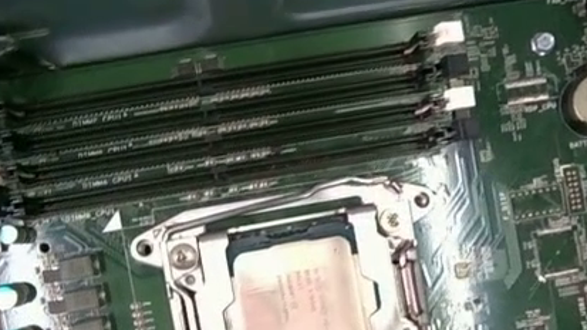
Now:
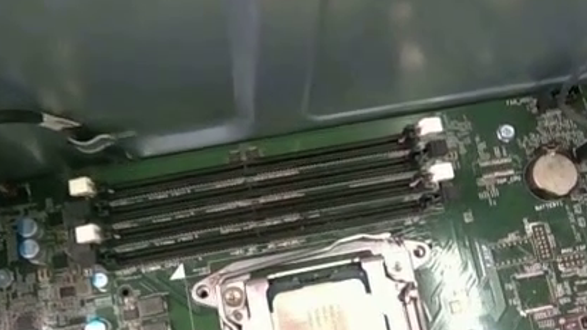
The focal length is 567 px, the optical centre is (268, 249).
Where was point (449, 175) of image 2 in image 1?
[469, 103]
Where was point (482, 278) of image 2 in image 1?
[497, 234]
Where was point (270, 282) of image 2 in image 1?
[231, 238]
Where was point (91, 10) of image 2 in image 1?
out of view
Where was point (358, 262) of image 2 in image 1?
[344, 213]
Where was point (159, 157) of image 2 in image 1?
[86, 65]
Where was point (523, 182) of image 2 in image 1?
[558, 111]
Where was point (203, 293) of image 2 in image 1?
[146, 250]
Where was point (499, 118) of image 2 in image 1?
[536, 23]
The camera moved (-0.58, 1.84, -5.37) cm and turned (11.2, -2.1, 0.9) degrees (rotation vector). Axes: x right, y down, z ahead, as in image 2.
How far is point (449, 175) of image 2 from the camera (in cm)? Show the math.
Match in image 1: (469, 103)
Lens distortion: small
Without the rotation = (469, 103) rotated by (-11.2, 2.1, -0.9) degrees = (485, 213)
Disparity in y = 213 - 175 = 38 px
Pixels from centre = 213 - 249 = -36 px
Depth = (focal length · move down - pixels from centre · move ahead) / disparity = (567 · 1.84 - (-36) · (-5.37)) / 38 = (1043.28 - 193.32) / 38 = 849.96 / 38 = 22.4 cm
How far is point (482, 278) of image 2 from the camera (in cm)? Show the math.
Match in image 1: (497, 234)
Lens distortion: small
Without the rotation = (497, 234) rotated by (-11.2, 2.1, -0.9) degrees = (526, 343)
Disparity in y = 343 - 278 = 65 px
Pixels from centre = 343 - 249 = 94 px
Depth = (focal length · move down - pixels from centre · move ahead) / disparity = (567 · 1.84 - 94 · (-5.37)) / 65 = (1043.28 - (-504.78)) / 65 = 1548.06 / 65 = 23.8 cm
